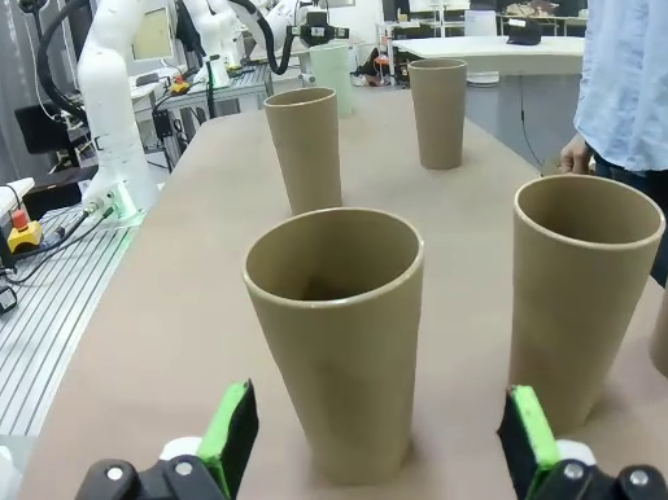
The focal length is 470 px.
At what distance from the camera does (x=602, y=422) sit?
0.935 feet

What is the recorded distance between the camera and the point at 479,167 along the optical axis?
0.699 m

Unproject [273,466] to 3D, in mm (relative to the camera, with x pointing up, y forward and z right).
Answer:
(-153, 301, -43)

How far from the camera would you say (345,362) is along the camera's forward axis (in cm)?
20.3

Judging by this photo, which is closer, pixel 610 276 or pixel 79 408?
pixel 610 276

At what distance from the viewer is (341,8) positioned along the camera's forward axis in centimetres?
555.7

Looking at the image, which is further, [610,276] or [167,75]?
[167,75]

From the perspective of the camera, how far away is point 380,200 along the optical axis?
2.090 feet

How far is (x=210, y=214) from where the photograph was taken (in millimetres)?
666

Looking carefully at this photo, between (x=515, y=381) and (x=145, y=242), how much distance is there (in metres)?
0.513

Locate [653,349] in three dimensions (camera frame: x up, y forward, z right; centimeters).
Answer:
(-8.4, 32.1, 26.8)

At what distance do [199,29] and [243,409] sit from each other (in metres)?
2.579

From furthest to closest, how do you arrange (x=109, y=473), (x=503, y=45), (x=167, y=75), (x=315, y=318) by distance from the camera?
(x=167, y=75) > (x=503, y=45) > (x=315, y=318) > (x=109, y=473)

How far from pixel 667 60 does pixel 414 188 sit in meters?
0.416

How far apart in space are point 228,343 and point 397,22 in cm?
611.6

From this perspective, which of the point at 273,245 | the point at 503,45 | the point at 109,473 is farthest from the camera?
the point at 503,45

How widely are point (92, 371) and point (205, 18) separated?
92.78 inches

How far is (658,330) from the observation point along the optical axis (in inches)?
12.33

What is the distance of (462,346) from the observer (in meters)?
0.380

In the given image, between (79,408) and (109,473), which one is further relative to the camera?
(79,408)

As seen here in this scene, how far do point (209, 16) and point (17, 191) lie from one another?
65.64 inches

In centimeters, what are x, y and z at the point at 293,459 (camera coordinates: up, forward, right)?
(-14.8, 30.5, -2.9)

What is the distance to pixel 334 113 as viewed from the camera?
0.526m
